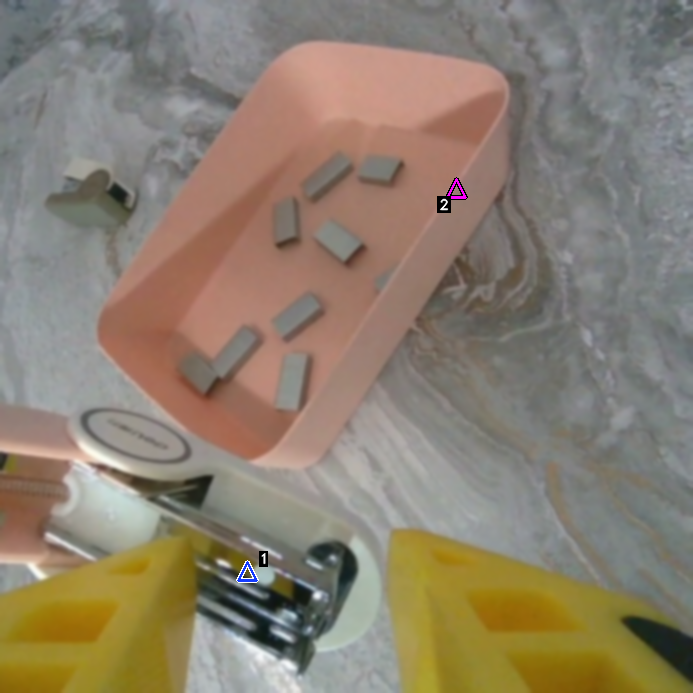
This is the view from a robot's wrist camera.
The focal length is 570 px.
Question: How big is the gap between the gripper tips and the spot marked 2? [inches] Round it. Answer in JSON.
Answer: {"estimate_in": 6}

